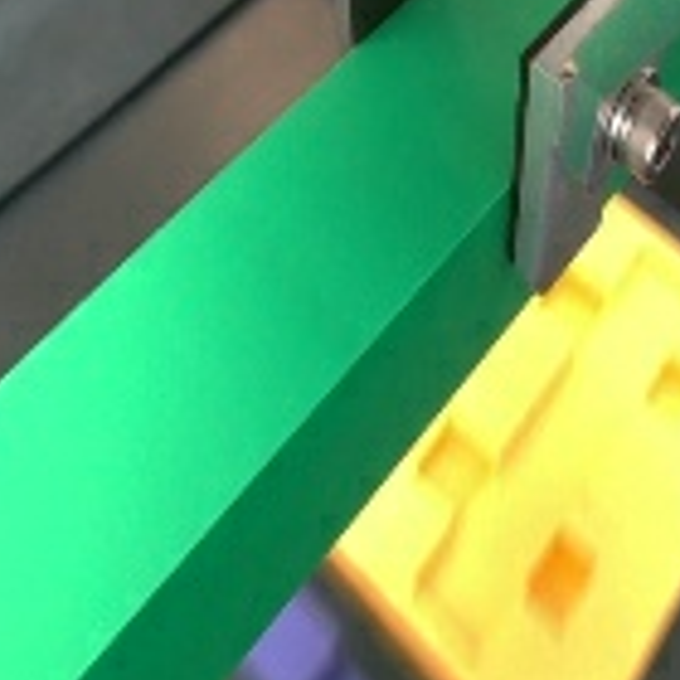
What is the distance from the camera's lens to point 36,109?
0.56 metres

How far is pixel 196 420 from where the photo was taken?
10.7 cm

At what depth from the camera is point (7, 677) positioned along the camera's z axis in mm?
95

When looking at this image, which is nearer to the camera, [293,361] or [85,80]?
[293,361]

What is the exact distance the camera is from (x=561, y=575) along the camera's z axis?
372 millimetres

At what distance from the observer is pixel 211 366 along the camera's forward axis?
11.0 centimetres

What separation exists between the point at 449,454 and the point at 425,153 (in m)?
0.29

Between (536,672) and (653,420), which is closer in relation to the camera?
(536,672)

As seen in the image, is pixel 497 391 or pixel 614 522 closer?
pixel 614 522

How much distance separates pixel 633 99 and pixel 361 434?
0.06 metres

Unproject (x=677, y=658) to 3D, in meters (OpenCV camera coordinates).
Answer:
(0.177, 0.126, 0.382)

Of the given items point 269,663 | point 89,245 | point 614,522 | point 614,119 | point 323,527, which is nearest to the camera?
point 614,119

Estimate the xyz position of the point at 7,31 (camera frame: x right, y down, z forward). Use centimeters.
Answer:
(-23.1, -16.2, 55.2)

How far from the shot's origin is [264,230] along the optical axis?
0.12 metres

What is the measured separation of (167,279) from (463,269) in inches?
1.82

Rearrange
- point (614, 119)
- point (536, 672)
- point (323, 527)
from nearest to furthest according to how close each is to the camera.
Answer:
point (614, 119)
point (323, 527)
point (536, 672)

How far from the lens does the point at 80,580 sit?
0.324 ft

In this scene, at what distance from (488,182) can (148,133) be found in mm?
490

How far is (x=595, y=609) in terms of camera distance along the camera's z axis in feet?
1.13

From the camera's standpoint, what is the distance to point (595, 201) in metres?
0.12

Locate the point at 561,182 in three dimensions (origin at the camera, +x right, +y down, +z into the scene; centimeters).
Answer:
(3.4, -1.8, 11.4)

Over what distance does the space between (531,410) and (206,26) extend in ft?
1.21
